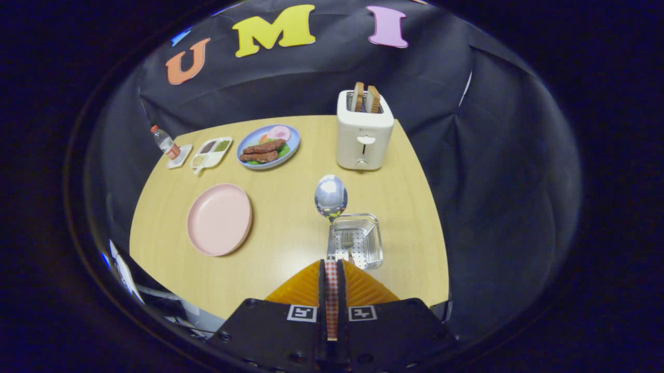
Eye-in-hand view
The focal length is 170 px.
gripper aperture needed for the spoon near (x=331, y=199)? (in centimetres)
4.2 centimetres
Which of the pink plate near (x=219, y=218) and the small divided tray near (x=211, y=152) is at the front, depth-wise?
the pink plate
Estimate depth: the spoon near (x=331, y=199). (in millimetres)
170 millimetres
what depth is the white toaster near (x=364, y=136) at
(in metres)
0.334 metres
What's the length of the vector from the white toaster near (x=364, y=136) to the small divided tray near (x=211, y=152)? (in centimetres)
54.5 centimetres
